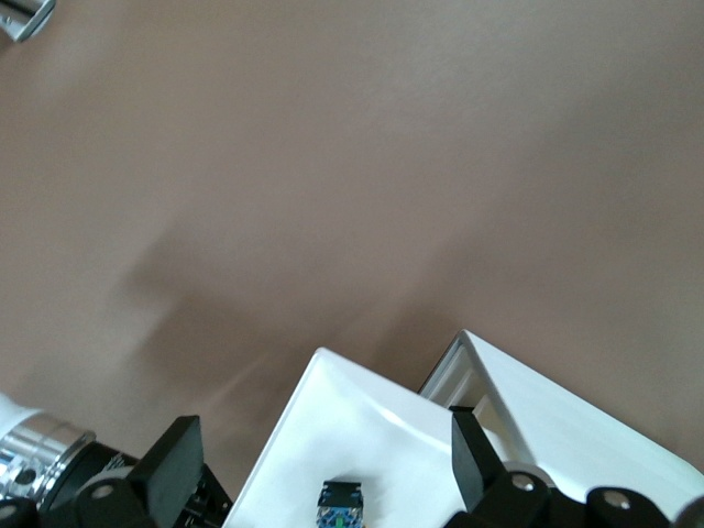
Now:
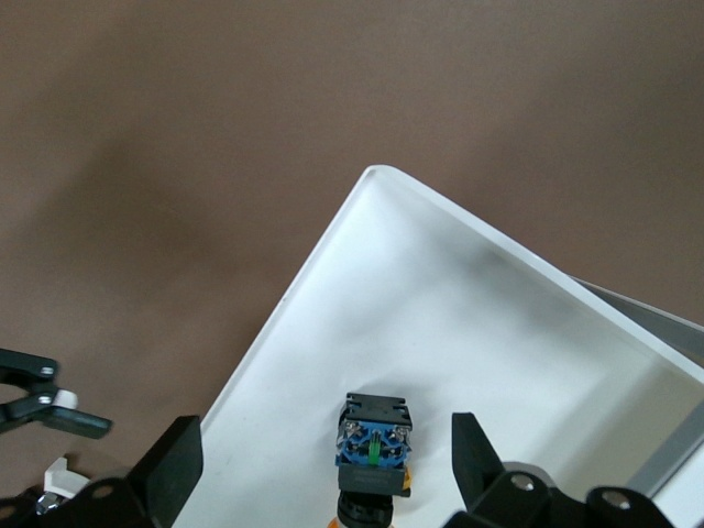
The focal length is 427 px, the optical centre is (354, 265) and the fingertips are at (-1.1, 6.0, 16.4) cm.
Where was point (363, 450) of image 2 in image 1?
[332, 523]
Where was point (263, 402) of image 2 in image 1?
[271, 491]
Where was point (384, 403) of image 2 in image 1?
[347, 489]
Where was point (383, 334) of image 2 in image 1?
[344, 446]
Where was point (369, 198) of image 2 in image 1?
[318, 373]
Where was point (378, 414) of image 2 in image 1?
[342, 499]
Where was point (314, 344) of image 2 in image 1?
[300, 456]
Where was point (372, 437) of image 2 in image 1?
[337, 515]
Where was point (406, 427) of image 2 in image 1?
[359, 508]
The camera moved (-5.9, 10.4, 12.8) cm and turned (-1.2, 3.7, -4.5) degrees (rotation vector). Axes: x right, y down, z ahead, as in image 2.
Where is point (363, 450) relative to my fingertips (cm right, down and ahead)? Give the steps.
Same point in image 1: (332, 523)
Lens distortion: small
Without the rotation = (332, 523) rotated by (1.2, -3.7, 4.5) degrees = (285, 509)
Shift in x = 285 - 363 = -78 px
Pixels from centre = 285 - 354 = -69 px
Depth = (focal length * move right - pixels from centre * move ahead) / shift = (427 * (-5.9) - (-69) * 12.8) / (-78) = (-2519.3 - (-883.2)) / (-78) = -1636.1 / (-78) = 21.0 cm
Right of the camera = (x - centre x) * depth / focal length = (363 - 354) * 21.0 / 427 = 0.4 cm
Down from the camera = (y - centre y) * depth / focal length = (450 - 265) * 21.0 / 427 = 9.1 cm
Offset = (right, down, depth) - fingertips = (0.4, 9.1, 21.0) - (-1.1, 6.0, 16.4) = (1.5, 3.1, 4.6) cm
Between the fingers? no
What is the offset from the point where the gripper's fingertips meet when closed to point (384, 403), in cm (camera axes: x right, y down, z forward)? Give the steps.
Same point in image 1: (347, 489)
Lens distortion: small
Without the rotation = (347, 489) rotated by (1.2, -3.7, 4.5) degrees = (302, 476)
Shift in x = 302 - 384 = -82 px
Pixels from centre = 302 - 354 = -52 px
Depth = (focal length * move right - pixels from centre * move ahead) / shift = (427 * (-5.9) - (-52) * 12.8) / (-82) = (-2519.3 - (-665.6)) / (-82) = -1853.7 / (-82) = 22.6 cm
Right of the camera = (x - centre x) * depth / focal length = (384 - 354) * 22.6 / 427 = 1.6 cm
Down from the camera = (y - centre y) * depth / focal length = (403 - 265) * 22.6 / 427 = 7.3 cm
Offset = (right, down, depth) - fingertips = (1.6, 7.3, 22.6) - (-1.1, 6.0, 16.4) = (2.7, 1.3, 6.2) cm
Between the fingers? no
